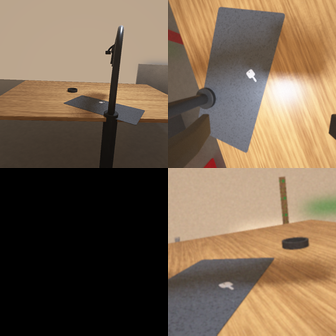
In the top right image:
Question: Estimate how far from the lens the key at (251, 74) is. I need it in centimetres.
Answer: 38.3 cm

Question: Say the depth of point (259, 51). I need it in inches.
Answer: 14.5 in

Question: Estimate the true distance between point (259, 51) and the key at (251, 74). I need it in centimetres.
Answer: 8.9 cm

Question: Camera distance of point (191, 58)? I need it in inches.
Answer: 18.2 in

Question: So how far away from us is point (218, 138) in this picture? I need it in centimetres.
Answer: 45.2 cm

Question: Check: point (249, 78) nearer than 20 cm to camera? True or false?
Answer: false

